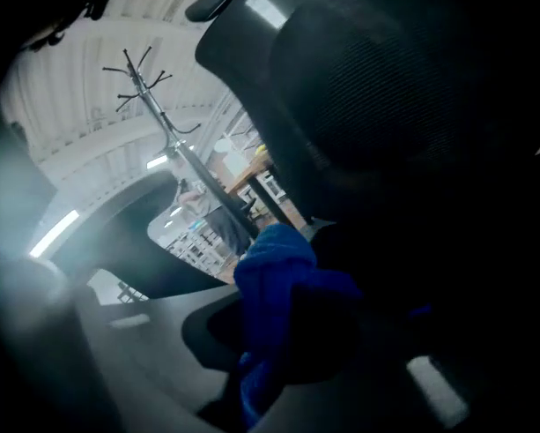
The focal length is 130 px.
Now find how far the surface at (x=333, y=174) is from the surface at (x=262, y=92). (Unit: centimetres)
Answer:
13.3
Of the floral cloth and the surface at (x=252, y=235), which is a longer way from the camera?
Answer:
can't see any floral cloth
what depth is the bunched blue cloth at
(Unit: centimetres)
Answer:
8.1
